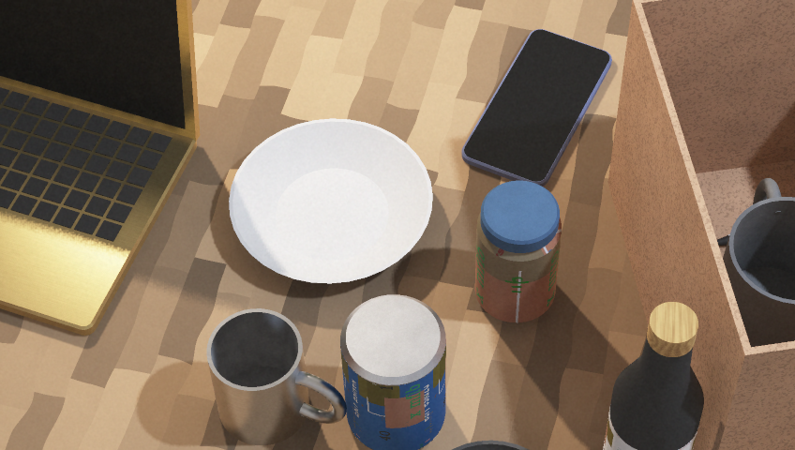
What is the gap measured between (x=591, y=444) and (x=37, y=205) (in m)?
0.483

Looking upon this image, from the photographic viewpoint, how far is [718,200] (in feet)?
4.570

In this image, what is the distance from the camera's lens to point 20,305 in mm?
1337

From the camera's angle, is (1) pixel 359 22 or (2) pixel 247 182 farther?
(1) pixel 359 22

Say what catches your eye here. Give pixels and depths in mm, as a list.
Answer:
- mug (764, 265): 1264 mm
- phone (537, 108): 1445 mm

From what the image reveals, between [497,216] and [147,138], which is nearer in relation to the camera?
[497,216]

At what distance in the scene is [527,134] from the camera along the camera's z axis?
1.429m

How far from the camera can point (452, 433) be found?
1.278 meters

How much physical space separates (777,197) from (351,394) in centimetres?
32.9

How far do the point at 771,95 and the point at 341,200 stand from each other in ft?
1.150

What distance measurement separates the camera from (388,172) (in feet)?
4.614

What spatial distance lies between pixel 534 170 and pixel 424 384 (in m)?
0.280

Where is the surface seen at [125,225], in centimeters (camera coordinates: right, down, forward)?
(-21.8, 0.0, 137.9)

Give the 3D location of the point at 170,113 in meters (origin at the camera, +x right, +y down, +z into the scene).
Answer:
(-0.187, -0.091, 1.417)

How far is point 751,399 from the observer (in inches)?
43.56

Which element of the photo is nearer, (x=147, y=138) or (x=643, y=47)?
(x=643, y=47)

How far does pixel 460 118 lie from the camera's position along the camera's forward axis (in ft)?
4.759

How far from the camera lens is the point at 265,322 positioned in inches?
49.53
